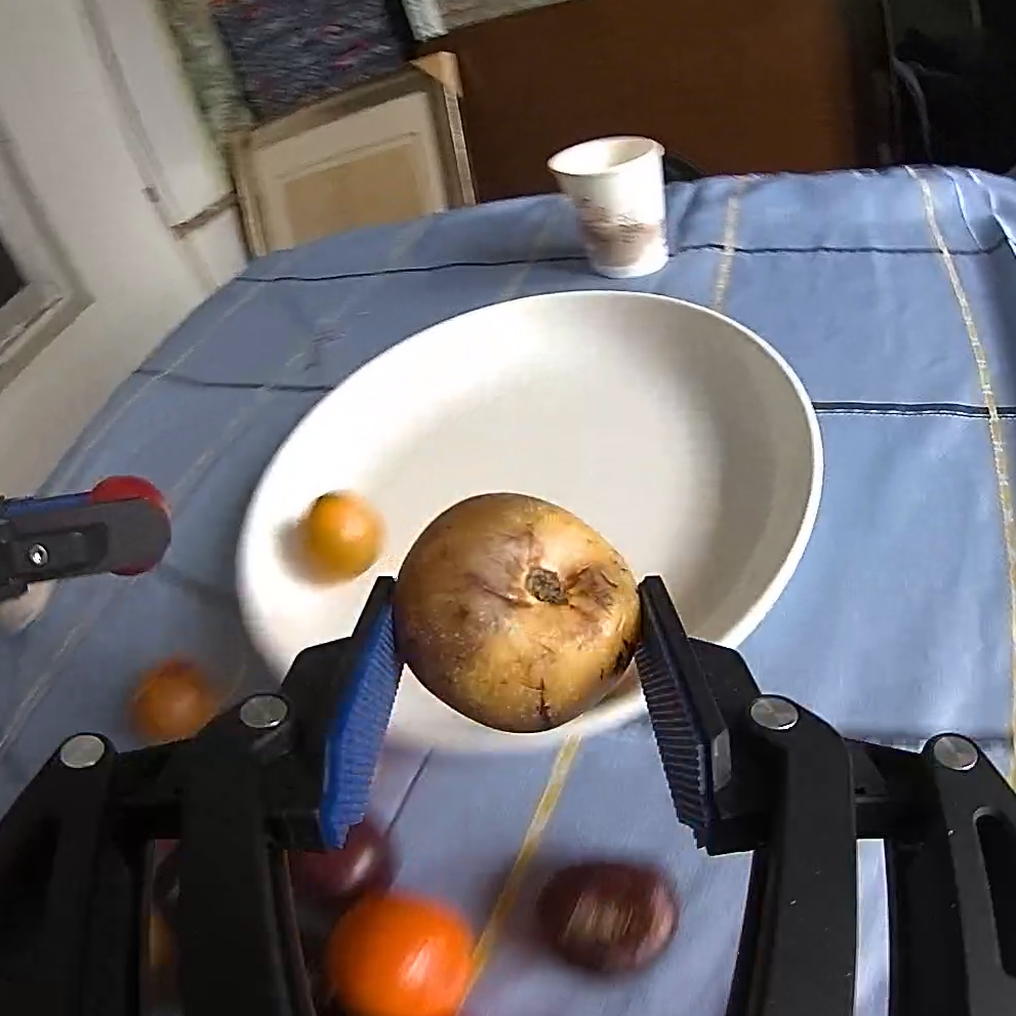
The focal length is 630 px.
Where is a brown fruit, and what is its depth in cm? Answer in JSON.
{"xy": [515, 606], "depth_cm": 10.3}
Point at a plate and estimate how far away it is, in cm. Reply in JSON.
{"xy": [640, 412], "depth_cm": 31.2}
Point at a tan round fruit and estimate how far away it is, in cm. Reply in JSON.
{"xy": [338, 528], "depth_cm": 26.3}
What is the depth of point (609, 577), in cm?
11.2
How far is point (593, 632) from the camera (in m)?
0.104
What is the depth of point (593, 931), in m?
0.137
